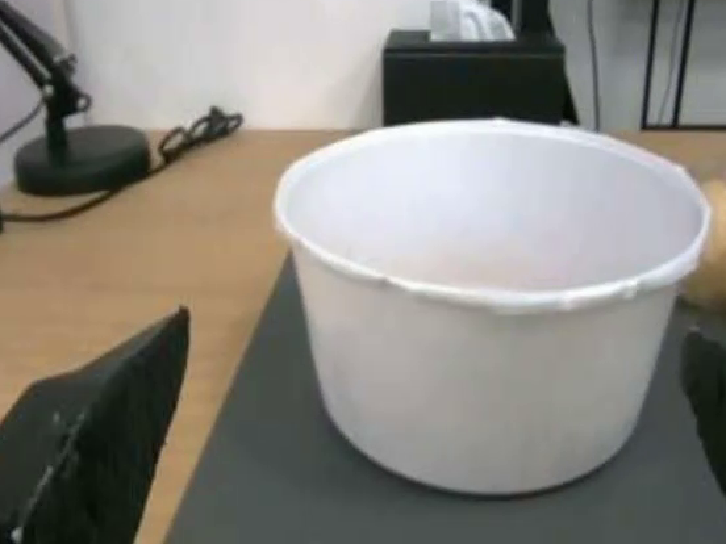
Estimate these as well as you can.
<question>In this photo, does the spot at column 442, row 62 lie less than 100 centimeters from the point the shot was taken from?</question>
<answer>yes</answer>
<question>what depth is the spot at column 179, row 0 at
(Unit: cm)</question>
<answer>84.2</answer>
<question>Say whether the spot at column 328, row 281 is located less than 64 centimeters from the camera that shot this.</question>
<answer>yes</answer>
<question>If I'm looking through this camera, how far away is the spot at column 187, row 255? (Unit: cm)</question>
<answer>55.1</answer>
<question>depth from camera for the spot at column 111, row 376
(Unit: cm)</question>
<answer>9.9</answer>
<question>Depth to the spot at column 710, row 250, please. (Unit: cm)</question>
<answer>41.9</answer>
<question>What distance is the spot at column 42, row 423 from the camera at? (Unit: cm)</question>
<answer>8.9</answer>
